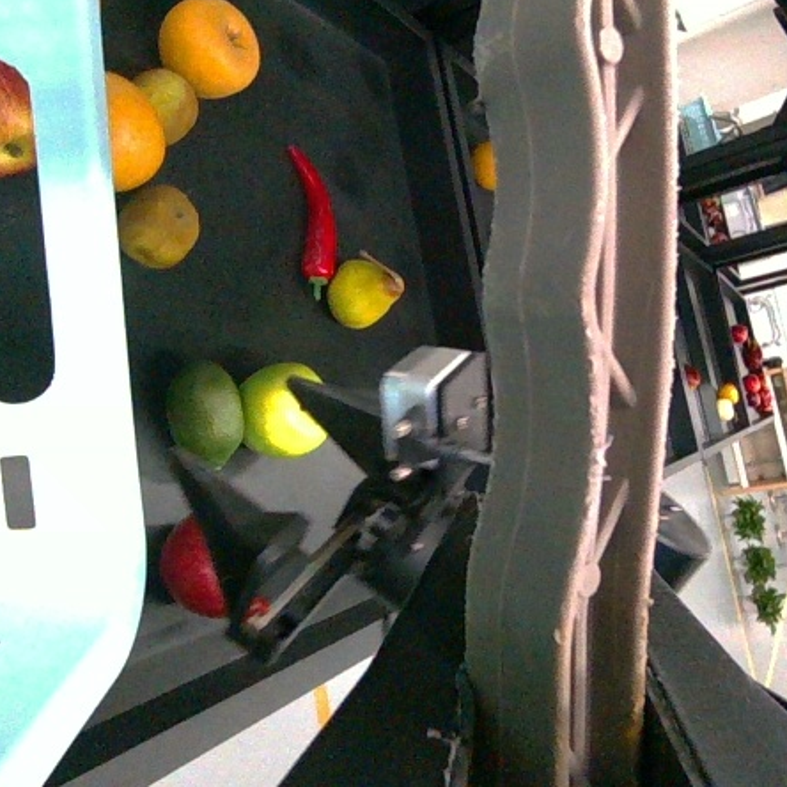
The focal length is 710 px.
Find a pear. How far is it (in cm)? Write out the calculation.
Location: (367, 291)
Opposite edges: (335, 317), (387, 265)
Size in pixels = sqrt((387 - 335)**2 + (317 - 265)**2) = 74 px
Actual size ~ 7.6 cm
Depth = focal length * actual size / size in pixels = 710 * 7.6 / 74 = 72.9 cm
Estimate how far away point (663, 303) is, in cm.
6.8
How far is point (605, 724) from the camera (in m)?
0.07
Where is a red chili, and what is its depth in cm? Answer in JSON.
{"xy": [316, 220], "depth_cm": 72.5}
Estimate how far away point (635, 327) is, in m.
0.07
